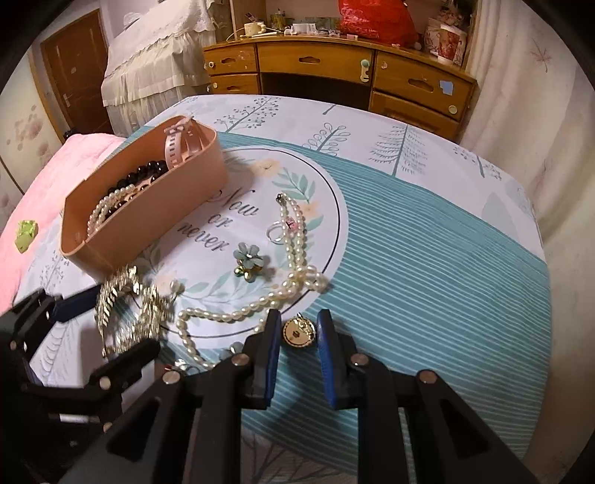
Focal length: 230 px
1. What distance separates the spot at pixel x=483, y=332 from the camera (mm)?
I'd say 116 millimetres.
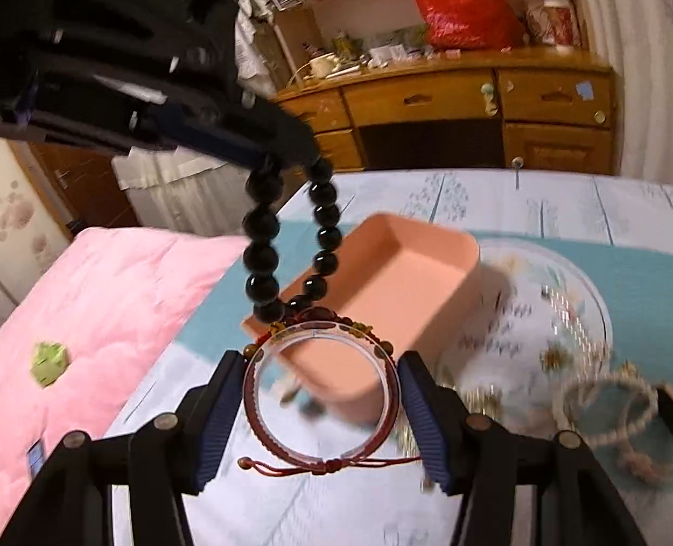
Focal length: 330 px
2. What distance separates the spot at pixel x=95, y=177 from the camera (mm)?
I'd say 2468 millimetres.
